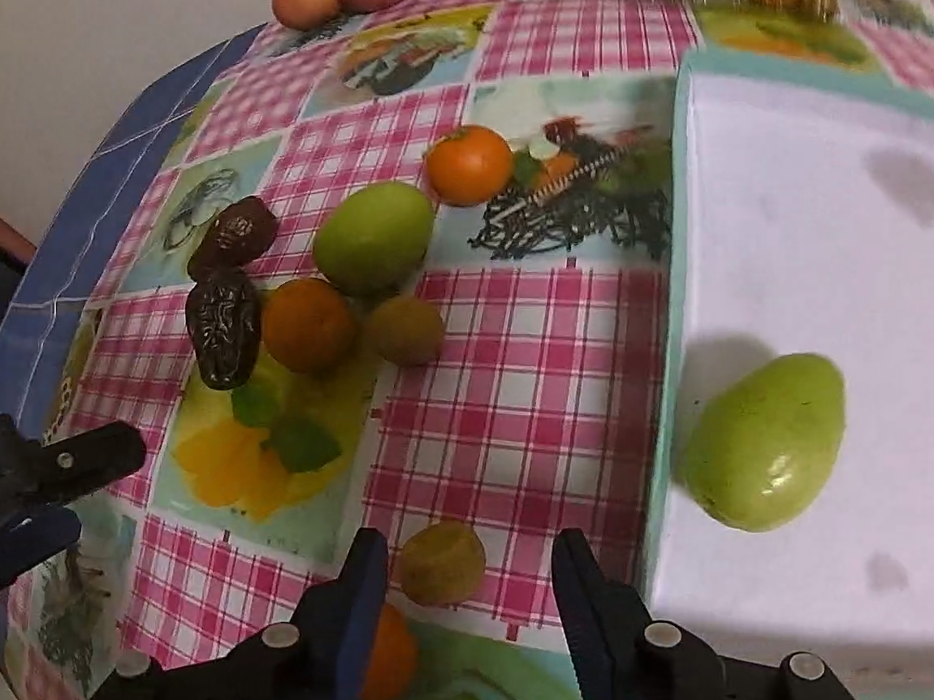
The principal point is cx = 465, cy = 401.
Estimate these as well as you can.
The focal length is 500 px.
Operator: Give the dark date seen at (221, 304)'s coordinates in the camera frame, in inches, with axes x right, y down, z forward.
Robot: (-4.1, -1.9, 7.6)
